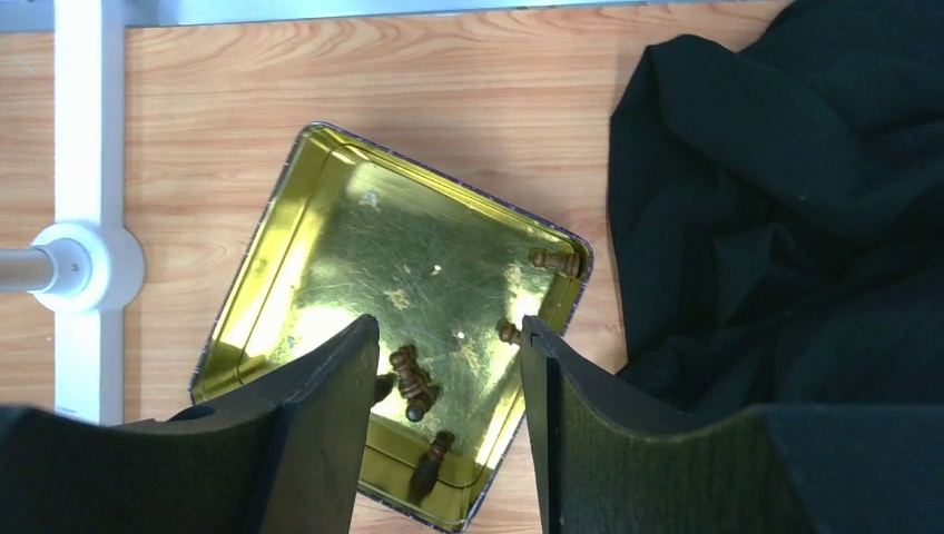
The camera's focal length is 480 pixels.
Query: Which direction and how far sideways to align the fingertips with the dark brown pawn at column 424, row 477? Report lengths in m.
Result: Estimate: 0.020 m left.
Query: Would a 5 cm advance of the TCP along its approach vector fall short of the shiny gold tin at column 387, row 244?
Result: Yep
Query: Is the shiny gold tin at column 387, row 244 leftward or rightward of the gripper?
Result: Left.
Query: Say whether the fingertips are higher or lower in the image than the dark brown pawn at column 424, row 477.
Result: The fingertips are higher in the image.
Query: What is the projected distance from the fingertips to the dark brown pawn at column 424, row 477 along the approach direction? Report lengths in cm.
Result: 0.5 cm more.
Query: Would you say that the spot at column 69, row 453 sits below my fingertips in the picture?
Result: Yep.
